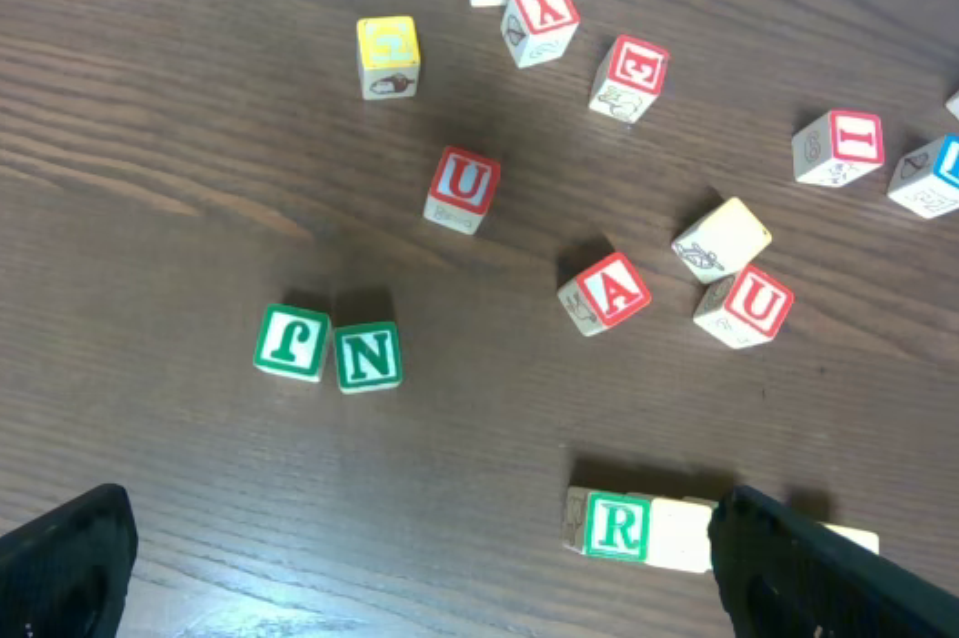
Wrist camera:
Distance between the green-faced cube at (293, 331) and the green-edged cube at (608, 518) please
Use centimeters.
16.8 cm

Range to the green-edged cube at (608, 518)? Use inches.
10.6 in

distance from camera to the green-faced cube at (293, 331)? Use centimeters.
27.3 cm

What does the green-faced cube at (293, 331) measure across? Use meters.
0.030 m

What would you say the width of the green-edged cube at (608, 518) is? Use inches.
1.5 in

